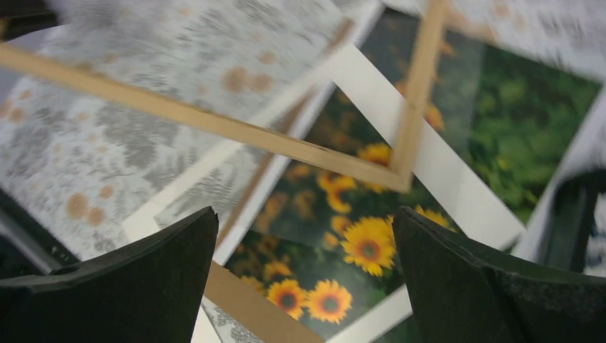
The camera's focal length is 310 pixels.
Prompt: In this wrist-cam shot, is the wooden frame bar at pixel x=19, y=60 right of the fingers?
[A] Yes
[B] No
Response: B

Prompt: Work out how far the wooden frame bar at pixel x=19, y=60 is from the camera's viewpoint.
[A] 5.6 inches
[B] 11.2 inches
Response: B

